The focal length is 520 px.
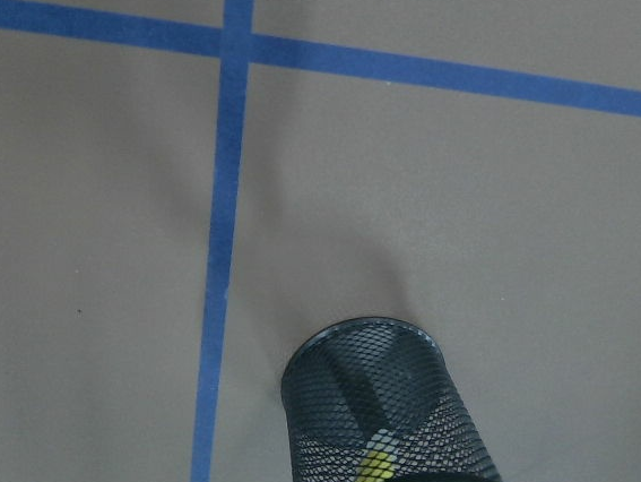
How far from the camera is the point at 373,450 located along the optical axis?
19.0 cm

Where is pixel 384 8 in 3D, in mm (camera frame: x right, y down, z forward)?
(23, -83, 189)

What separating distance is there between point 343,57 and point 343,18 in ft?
0.043

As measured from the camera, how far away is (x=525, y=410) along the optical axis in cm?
28.2

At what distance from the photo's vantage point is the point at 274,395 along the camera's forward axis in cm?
25.8

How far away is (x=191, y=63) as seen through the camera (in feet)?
0.620

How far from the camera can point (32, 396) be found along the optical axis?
241mm

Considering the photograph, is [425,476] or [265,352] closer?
[425,476]

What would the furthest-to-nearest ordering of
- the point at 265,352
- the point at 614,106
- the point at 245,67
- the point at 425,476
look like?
the point at 265,352 → the point at 614,106 → the point at 245,67 → the point at 425,476

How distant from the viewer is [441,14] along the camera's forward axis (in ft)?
0.629

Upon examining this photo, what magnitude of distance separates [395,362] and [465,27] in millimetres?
136

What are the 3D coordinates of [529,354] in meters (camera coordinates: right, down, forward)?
(0.106, 0.058, 0.265)

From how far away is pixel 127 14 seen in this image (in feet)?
0.590

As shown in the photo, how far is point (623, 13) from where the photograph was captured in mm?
199

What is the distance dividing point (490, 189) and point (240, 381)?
145 millimetres

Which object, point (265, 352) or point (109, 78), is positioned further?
point (265, 352)

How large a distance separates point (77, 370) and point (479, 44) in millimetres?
220

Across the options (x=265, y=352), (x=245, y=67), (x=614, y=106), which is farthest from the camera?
(x=265, y=352)

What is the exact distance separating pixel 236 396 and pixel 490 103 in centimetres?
17.5

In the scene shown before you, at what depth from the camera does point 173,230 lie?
215 millimetres

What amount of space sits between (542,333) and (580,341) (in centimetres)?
2.3

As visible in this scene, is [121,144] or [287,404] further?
[287,404]

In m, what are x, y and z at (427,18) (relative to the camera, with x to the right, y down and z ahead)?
(0.039, -0.081, 0.192)
